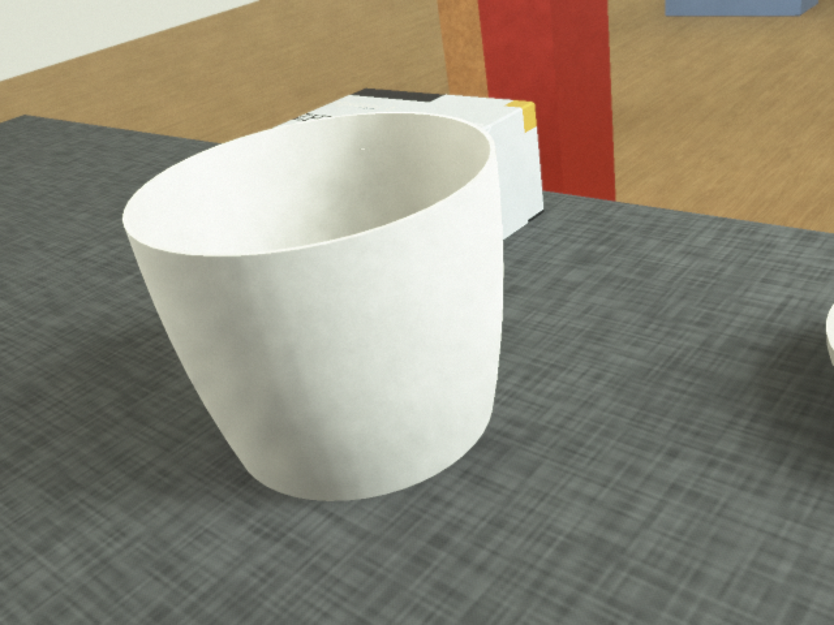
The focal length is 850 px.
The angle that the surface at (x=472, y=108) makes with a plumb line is 90°.
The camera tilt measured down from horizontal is 29°.
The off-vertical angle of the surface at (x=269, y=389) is 6°.
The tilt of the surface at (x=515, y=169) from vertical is 0°.
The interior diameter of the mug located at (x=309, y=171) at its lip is 0.09 m.
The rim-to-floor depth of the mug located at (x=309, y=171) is 0.07 m.
